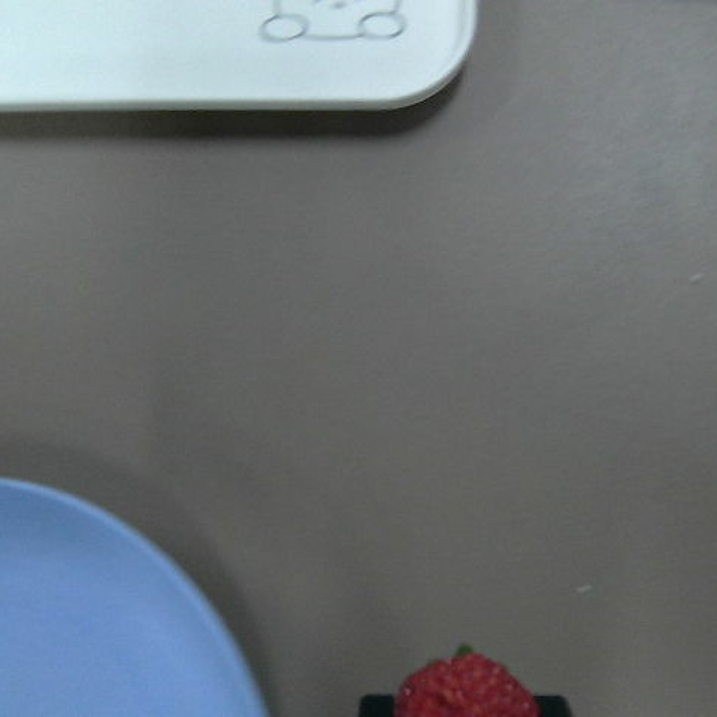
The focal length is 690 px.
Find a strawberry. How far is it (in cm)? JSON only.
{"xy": [465, 692], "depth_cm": 13.7}
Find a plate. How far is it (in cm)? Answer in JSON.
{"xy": [60, 599], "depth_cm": 24.5}
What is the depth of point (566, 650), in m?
0.226
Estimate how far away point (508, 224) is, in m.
0.255
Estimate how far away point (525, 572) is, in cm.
23.2
